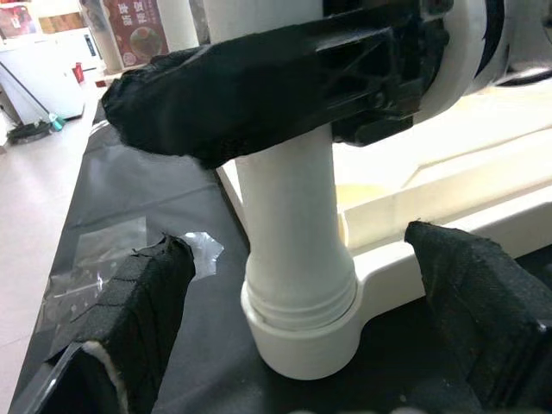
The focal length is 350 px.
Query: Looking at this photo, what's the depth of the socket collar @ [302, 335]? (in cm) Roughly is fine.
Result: ~15cm
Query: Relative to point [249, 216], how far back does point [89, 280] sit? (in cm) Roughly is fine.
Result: ~12cm
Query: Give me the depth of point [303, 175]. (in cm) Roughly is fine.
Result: ~12cm
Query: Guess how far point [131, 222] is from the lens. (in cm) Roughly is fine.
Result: ~32cm
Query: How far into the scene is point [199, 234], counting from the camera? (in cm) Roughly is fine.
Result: ~29cm
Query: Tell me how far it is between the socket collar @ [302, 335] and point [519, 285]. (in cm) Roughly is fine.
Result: ~10cm
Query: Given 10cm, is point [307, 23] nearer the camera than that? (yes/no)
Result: yes
